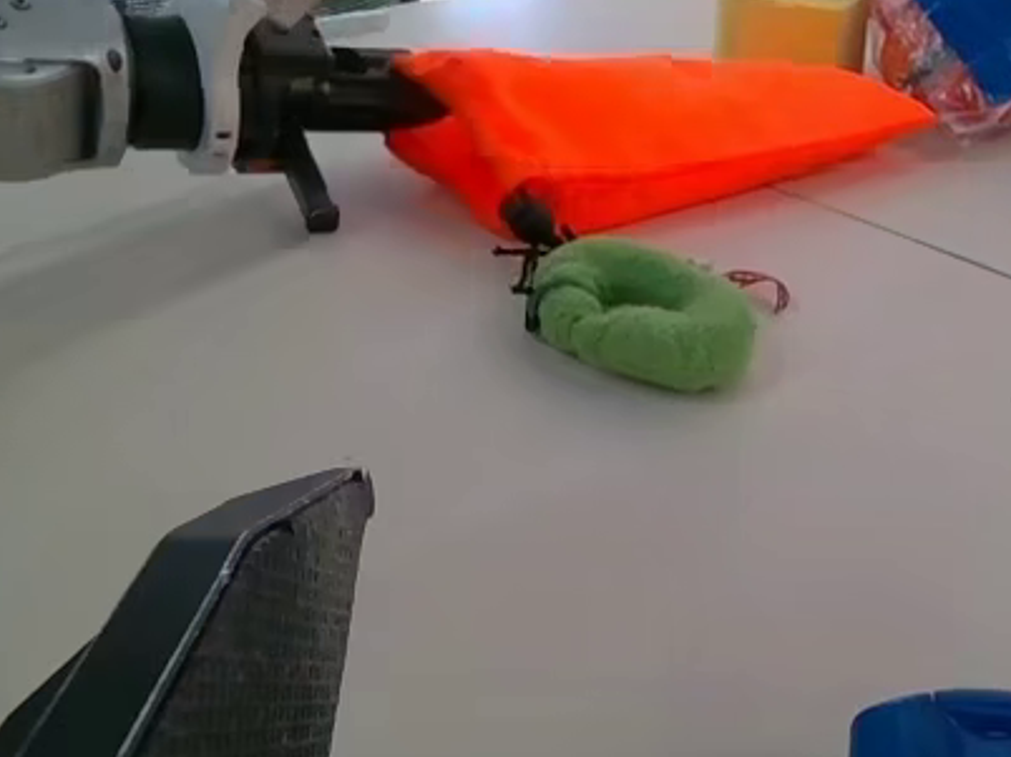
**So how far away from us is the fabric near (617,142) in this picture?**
About 369 mm.

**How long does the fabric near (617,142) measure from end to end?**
192 mm or so.

